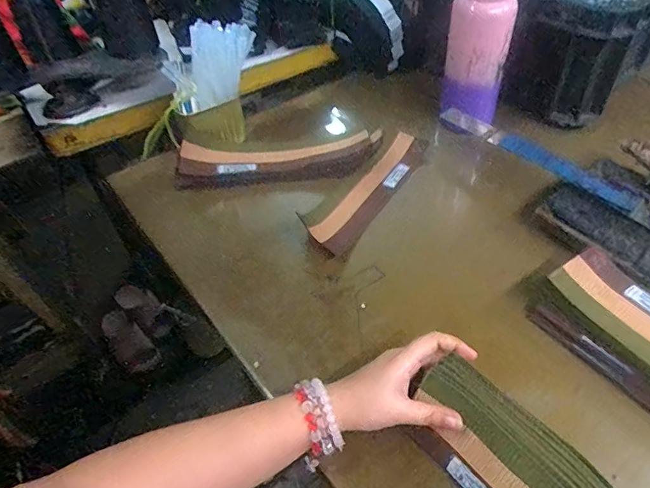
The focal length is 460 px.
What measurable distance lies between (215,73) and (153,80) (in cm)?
16.3

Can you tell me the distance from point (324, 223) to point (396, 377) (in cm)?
27.2

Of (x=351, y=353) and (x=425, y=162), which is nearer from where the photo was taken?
(x=351, y=353)

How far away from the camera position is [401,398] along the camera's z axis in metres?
0.392

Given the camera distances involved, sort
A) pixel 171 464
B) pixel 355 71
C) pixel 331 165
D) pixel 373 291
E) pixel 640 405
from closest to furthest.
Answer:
pixel 171 464 < pixel 640 405 < pixel 373 291 < pixel 331 165 < pixel 355 71

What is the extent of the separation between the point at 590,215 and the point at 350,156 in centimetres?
34.5

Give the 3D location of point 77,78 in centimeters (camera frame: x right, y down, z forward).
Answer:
(-38.6, -25.9, 75.3)

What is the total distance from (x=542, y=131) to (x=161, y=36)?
2.201 feet

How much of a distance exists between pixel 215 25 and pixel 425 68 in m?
0.482

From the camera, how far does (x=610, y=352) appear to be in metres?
0.446

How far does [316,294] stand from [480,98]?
43.1 cm

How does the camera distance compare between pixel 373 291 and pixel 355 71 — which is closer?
pixel 373 291

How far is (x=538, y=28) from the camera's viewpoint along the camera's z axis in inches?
27.49

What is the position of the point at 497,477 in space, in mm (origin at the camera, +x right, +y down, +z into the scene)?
(142, 191, 363)

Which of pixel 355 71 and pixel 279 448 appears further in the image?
pixel 355 71

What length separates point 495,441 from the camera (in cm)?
36.2

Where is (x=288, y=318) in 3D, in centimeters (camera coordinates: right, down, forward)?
(-4.1, 8.6, 53.3)

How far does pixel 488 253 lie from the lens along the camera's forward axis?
0.581m

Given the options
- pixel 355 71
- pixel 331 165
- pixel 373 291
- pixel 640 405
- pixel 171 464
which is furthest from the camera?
pixel 355 71

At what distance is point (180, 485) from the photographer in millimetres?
353

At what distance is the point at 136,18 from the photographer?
3.296 ft

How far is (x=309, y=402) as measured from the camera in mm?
397

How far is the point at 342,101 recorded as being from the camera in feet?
3.218
